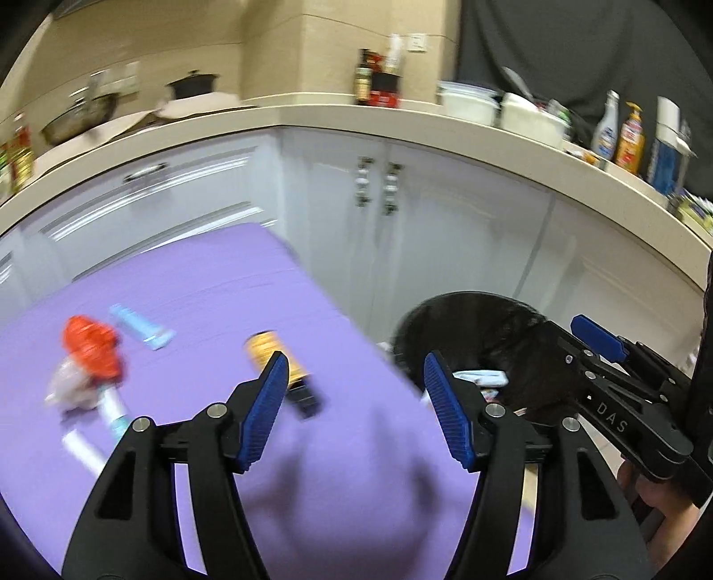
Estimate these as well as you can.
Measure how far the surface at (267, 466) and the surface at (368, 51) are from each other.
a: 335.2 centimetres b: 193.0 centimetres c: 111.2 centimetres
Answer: c
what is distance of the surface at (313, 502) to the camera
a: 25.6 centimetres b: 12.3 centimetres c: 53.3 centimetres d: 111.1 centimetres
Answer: b
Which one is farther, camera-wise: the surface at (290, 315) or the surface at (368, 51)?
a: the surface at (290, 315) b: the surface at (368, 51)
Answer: b
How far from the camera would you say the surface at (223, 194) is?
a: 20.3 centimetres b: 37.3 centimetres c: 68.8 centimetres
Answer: c
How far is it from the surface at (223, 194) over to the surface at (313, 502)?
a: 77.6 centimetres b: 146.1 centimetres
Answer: a
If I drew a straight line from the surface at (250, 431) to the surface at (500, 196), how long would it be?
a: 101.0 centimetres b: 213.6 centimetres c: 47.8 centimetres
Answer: c
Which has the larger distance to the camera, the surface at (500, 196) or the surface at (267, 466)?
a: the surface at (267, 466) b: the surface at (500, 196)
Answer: b
